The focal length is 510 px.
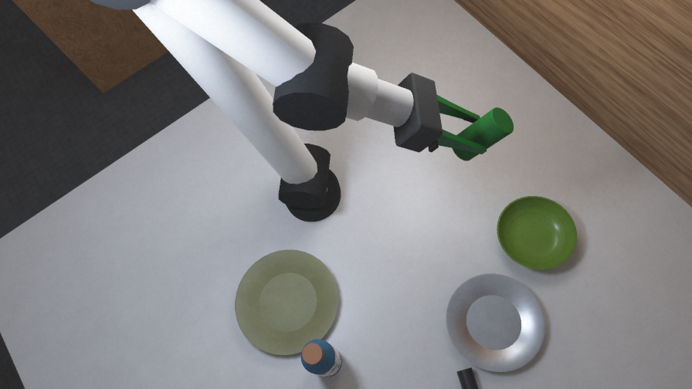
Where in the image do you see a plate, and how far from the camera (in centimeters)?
[286,302], 96.3 centimeters

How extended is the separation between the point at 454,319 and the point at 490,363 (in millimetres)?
94

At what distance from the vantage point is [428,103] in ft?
2.188

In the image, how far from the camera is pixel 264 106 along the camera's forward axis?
70.5cm

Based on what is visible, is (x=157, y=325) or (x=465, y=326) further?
(x=157, y=325)

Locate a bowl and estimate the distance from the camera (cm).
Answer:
(537,232), 96.3 cm

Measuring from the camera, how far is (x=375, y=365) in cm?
90.9

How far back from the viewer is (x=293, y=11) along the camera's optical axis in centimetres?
209.6

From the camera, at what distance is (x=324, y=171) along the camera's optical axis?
932 millimetres

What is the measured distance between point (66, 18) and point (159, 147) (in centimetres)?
92.5

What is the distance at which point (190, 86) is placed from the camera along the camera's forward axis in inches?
79.14

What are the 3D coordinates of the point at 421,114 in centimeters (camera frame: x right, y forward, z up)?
(9.5, 65.0, 10.1)

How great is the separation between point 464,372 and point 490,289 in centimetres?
15.5

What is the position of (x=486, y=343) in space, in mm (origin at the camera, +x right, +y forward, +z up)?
(245, 900, -260)

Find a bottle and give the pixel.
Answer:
(321, 358)

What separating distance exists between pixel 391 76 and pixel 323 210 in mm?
350

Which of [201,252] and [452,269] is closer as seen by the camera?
[452,269]

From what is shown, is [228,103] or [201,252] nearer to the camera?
[228,103]

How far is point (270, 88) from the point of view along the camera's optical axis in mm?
1150

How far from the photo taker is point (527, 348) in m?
0.881
